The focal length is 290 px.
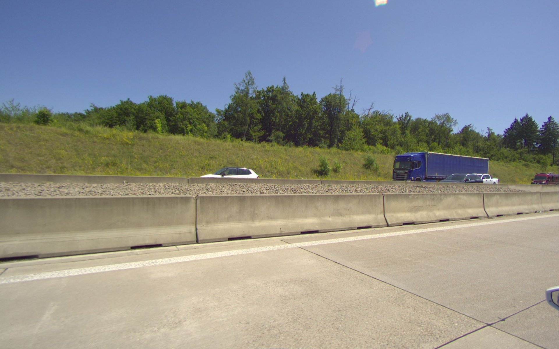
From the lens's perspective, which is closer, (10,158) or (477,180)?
(477,180)

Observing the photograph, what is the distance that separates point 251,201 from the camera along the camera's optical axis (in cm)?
709

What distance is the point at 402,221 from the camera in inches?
381

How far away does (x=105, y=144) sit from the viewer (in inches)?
1152

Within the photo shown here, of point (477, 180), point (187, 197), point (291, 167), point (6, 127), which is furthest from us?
point (291, 167)

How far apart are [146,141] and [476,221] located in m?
31.5

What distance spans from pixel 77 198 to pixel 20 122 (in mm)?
31606

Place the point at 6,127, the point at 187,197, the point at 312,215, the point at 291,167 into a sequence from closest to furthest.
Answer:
the point at 187,197, the point at 312,215, the point at 6,127, the point at 291,167

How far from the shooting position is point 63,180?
782 cm

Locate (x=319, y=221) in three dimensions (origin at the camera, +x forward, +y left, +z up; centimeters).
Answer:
(800, -105, -120)

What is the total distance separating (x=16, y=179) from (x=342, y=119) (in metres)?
69.0

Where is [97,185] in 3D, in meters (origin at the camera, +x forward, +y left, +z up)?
(7.29, 4.68, -0.23)

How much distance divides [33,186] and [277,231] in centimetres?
560

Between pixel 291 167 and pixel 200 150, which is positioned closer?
pixel 200 150

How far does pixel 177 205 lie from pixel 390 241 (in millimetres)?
4879

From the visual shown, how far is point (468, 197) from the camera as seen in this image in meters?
11.9

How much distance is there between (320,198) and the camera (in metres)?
8.19

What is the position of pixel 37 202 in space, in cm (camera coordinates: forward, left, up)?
(510, 434, -44)

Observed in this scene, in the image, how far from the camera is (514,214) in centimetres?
1206

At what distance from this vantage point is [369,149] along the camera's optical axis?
52.7 m

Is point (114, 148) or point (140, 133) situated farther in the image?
point (140, 133)

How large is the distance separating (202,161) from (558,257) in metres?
30.1

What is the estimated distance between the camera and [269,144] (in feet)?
135
